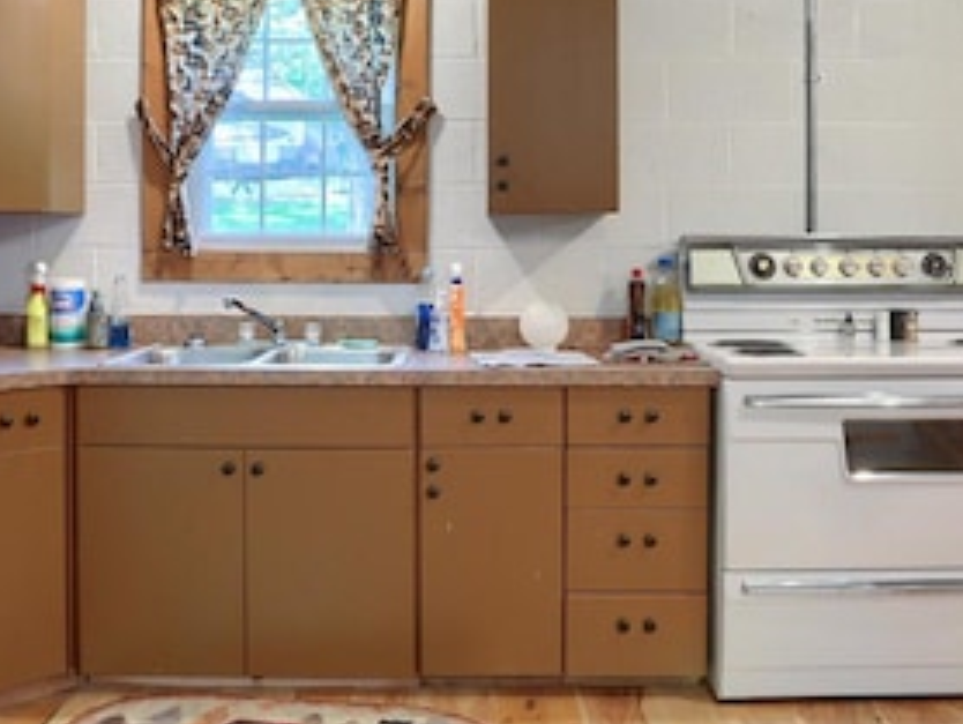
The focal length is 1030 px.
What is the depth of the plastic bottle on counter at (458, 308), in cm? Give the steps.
Edge pixels: (456, 262), (457, 355)
Physical span ~ 28.9 cm
Span in pixels = sqrt((457 - 456)**2 + (355 - 262)**2) = 93 px
Depth = focal length * physical span / span in pixels = 1030 * 28.9 / 93 = 320.1 cm
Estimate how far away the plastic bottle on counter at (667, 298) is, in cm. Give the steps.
Edge pixels: (664, 255), (667, 342)
Physical span ~ 27.5 cm
Span in pixels = sqrt((667 - 664)**2 + (342 - 255)**2) = 87 px
Depth = focal length * physical span / span in pixels = 1030 * 27.5 / 87 = 325.6 cm
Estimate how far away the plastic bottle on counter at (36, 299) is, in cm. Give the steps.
Edge pixels: (37, 260), (36, 349)
Physical span ~ 27.9 cm
Span in pixels = sqrt((37 - 36)**2 + (349 - 260)**2) = 89 px
Depth = focal length * physical span / span in pixels = 1030 * 27.9 / 89 = 322.9 cm
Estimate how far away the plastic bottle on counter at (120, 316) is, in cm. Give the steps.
Edge pixels: (120, 274), (119, 349)
Physical span ~ 24.3 cm
Span in pixels = sqrt((120 - 119)**2 + (349 - 274)**2) = 75 px
Depth = focal length * physical span / span in pixels = 1030 * 24.3 / 75 = 333.7 cm
